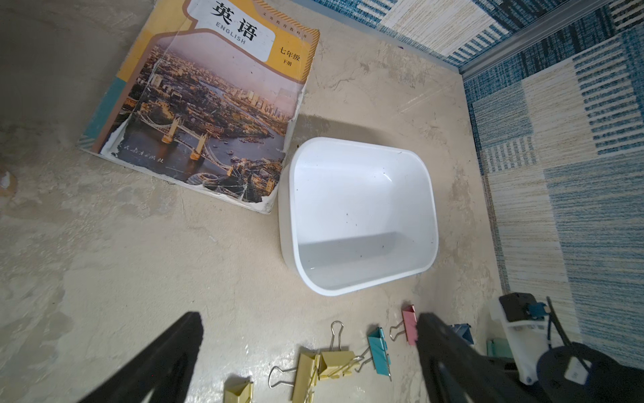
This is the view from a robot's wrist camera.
Question: does the gripper need to shift right to line up with the book at (195,115)
Answer: no

Question: Along the approach direction, how far is the book at (195,115) past the fingertips? Roughly is fine. Write numbers in words.
Answer: eighteen centimetres

